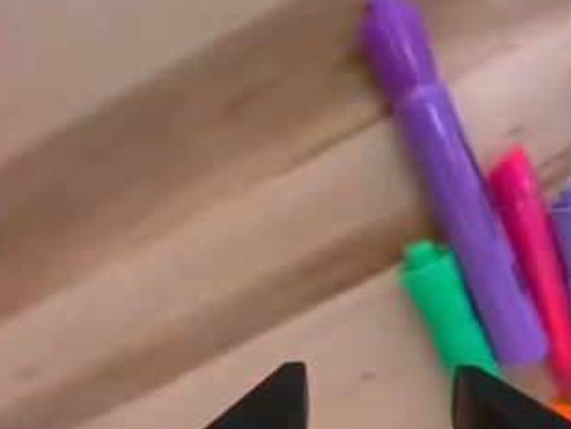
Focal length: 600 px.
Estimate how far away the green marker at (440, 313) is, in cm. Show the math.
Real size: about 1.5 cm
Edge pixels: (423, 321), (468, 303)
Apparent size = sqrt((468 - 423)^2 + (321 - 303)^2) = 48 px
Distance = focal length * real size / apparent size = 600 * 1.5 / 48 = 18.8 cm
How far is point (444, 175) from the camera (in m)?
0.180
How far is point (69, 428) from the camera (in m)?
0.207
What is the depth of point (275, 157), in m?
0.188
